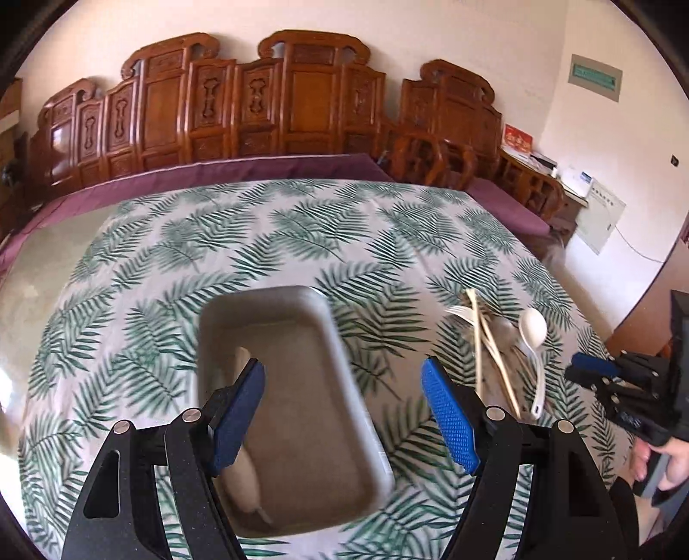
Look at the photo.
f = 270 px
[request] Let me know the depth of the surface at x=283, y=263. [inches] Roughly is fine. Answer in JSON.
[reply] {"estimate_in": 14}
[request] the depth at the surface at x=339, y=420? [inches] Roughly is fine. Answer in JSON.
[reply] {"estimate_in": 9}
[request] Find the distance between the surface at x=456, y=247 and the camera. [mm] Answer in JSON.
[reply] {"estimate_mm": 461}
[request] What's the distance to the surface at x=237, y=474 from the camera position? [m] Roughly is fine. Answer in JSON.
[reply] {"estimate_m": 0.15}
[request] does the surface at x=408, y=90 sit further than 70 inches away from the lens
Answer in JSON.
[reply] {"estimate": false}
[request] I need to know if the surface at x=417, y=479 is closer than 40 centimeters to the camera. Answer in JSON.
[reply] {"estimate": true}
